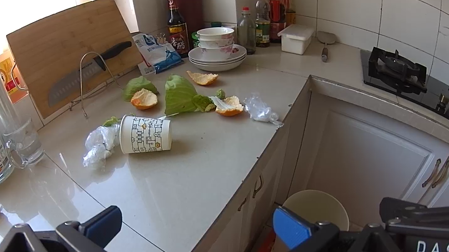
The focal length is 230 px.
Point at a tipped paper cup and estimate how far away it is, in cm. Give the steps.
Position in the image: (145, 134)
Opposite edges: (118, 135), (171, 131)
Apparent size = √((171 − 118)² + (135 − 131)²) = 53 px
Physical size ≈ 9.0 cm
Distance = focal length × physical size / apparent size = 230 × 9.0 / 53 = 39.1 cm
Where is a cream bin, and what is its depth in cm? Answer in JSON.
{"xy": [317, 209], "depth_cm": 77.2}
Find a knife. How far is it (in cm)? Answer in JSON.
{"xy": [88, 74], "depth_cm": 54.9}
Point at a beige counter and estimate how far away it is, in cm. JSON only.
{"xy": [170, 193], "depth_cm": 34.8}
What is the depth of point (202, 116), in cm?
49.6
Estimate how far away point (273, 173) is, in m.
0.840
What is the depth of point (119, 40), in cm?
61.2
